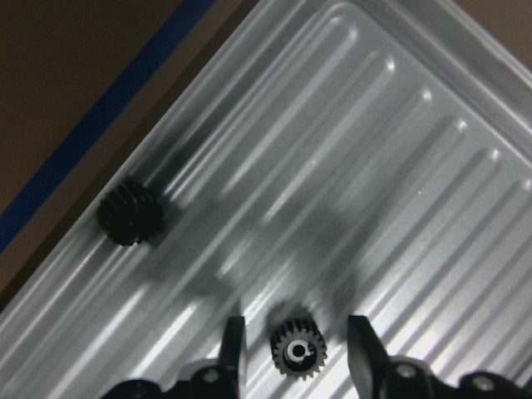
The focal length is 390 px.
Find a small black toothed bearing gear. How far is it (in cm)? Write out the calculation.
Position in the image: (298, 342)
Opposite edges: (272, 357), (323, 340)
Span in pixels = √((323 − 272)² + (357 − 340)²) = 54 px
Physical span ≈ 2.2 cm
Distance from the camera = focal length × physical span ÷ span in pixels = 390 × 2.2 ÷ 54 = 15.9 cm
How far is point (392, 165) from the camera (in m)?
0.161
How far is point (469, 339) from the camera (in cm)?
16.5
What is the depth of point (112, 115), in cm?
15.8
